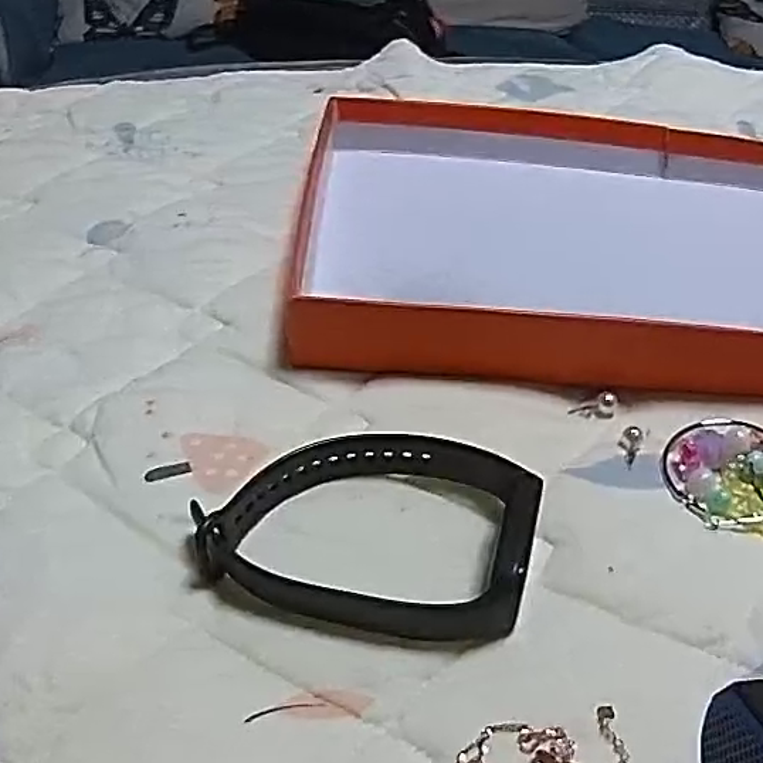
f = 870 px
1. Need depth of the black wristband @ <343, 457> from the camera. [millimeters]
269 millimeters
2. How wide should I open the fingers to get around the black wristband @ <343, 457>? [millimeters]
90 millimeters
3. i need the depth for the shallow orange cardboard tray @ <463, 240>
[millimeters]
381 millimeters
